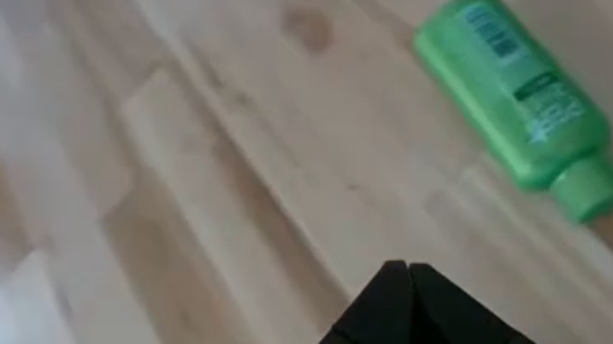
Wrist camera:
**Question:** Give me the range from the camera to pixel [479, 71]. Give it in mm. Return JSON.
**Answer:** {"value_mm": 191}

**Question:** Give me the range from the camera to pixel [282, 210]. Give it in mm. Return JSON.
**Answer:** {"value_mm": 242}

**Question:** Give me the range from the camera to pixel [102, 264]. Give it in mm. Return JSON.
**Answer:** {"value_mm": 283}

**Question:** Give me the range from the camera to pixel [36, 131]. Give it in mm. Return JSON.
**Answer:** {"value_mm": 342}

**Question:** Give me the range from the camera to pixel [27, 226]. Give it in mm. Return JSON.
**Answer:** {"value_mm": 320}

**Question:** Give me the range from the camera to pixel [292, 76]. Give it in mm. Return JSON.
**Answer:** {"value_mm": 263}

